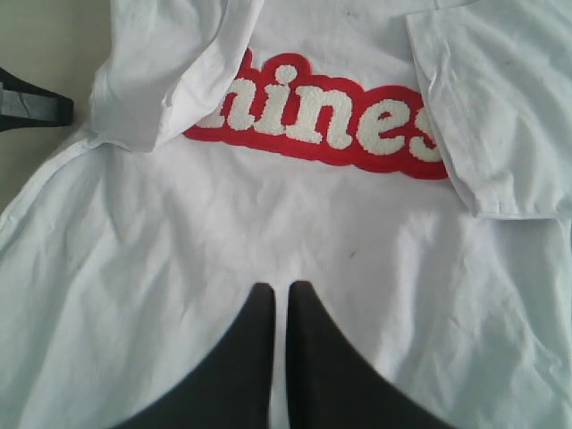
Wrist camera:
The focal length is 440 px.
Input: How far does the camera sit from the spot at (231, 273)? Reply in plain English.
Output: The camera's distance to the spot at (231, 273) comes out to 0.30 metres.
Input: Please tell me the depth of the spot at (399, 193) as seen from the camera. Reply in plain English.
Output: The depth of the spot at (399, 193) is 0.29 metres.
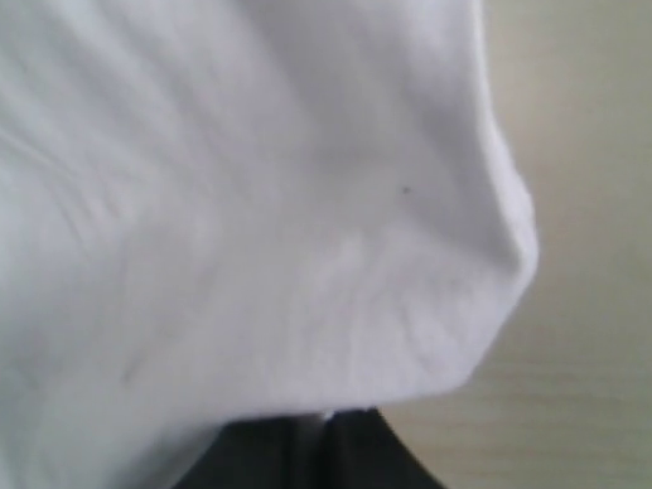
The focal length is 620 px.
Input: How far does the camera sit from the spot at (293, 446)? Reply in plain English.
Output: The camera's distance to the spot at (293, 446) comes out to 0.09 metres.
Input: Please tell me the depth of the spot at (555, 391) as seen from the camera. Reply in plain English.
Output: The depth of the spot at (555, 391) is 0.12 metres.
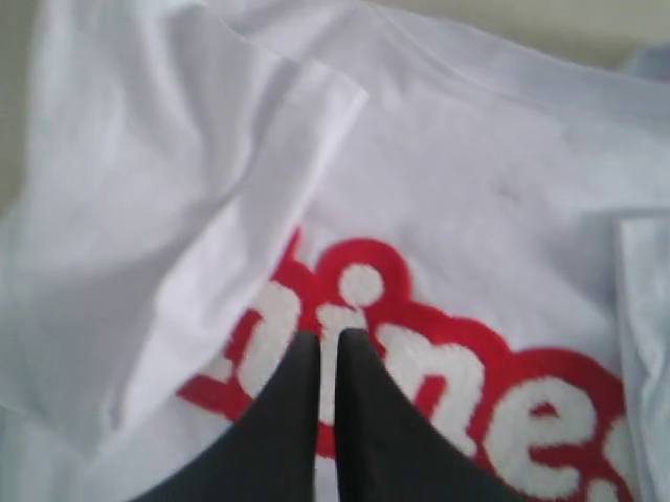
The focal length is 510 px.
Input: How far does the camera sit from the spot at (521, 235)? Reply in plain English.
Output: The camera's distance to the spot at (521, 235) comes out to 0.20 metres.
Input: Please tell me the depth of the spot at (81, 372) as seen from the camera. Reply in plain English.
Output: The depth of the spot at (81, 372) is 0.20 metres.
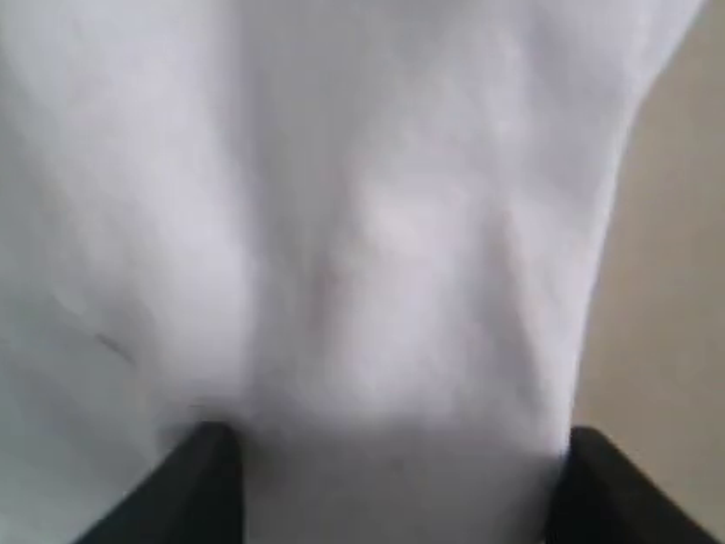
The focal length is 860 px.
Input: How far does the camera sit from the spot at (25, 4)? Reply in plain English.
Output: The camera's distance to the spot at (25, 4) comes out to 0.10 metres.
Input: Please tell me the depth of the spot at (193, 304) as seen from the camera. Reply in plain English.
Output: The depth of the spot at (193, 304) is 0.11 metres.
